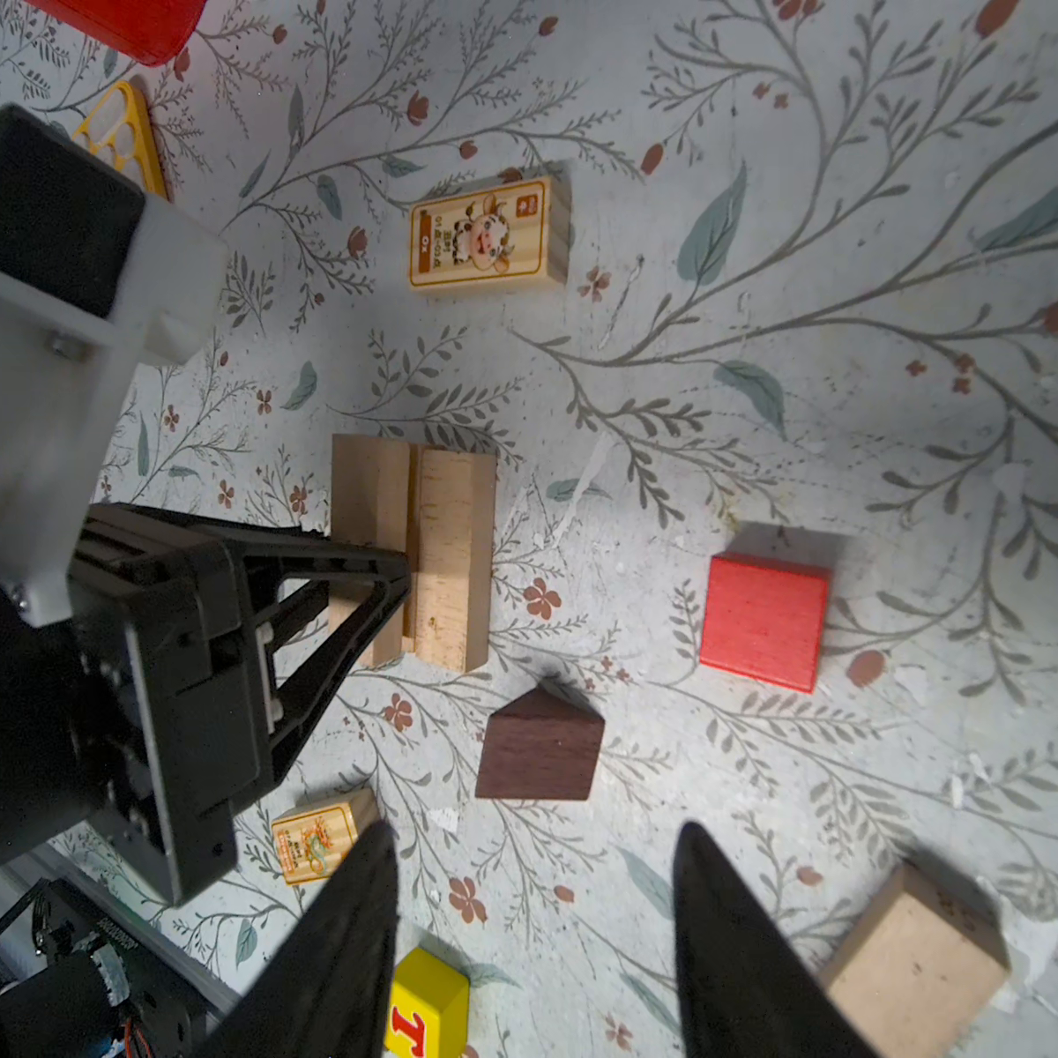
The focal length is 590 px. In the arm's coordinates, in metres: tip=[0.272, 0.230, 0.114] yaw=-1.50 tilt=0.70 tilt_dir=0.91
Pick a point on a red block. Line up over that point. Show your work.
Red block: pixel (769, 597)
Where the gripper would land: (710, 685)
Gap right in the picture ≈ 0.020 m
Gap up in the picture ≈ 0.029 m
Picture right, in the arm's axes = (cos(yaw), sin(yaw)) = (cos(-1.50), sin(-1.50)) = (0.071, -0.997)
Picture up, in the arm's axes = (-sin(yaw), cos(yaw)) = (0.997, 0.071)
Move = gap right × picture right + gap up × picture up = 0.020 × (0.071, -0.997) + 0.029 × (0.997, 0.071) = (0.030, -0.018) m
Target = tip + move = (0.272, 0.230) + (0.030, -0.018) = (0.302, 0.212) m
Distance to move = √(0.030² + (-0.018)²) = 0.035 m
Already lined up (within 0.02 m)? 0.035 ≥ 0.02, so no
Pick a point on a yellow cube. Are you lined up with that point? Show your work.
Yellow cube: pixel (434, 989)
Where the gripper would land: (710, 685)
Gap right in the picture ≈ -0.106 m
Gap up in the picture ≈ -0.127 m
Picture right, in the arm's axes = (cos(yaw), sin(yaw)) = (cos(-1.50), sin(-1.50)) = (0.071, -0.997)
Picture up, in the arm's axes = (-sin(yaw), cos(yaw)) = (0.997, 0.071)
Move = gap right × picture right + gap up × picture up = -0.106 × (0.071, -0.997) + (-0.127) × (0.997, 0.071) = (-0.134, 0.097) m
Target = tip + move = (0.272, 0.230) + (-0.134, 0.097) = (0.138, 0.327) m
Distance to move = √((-0.134)² + 0.097²) = 0.165 m
Lined up (within 0.02 m)? 0.165 ≥ 0.02, so no
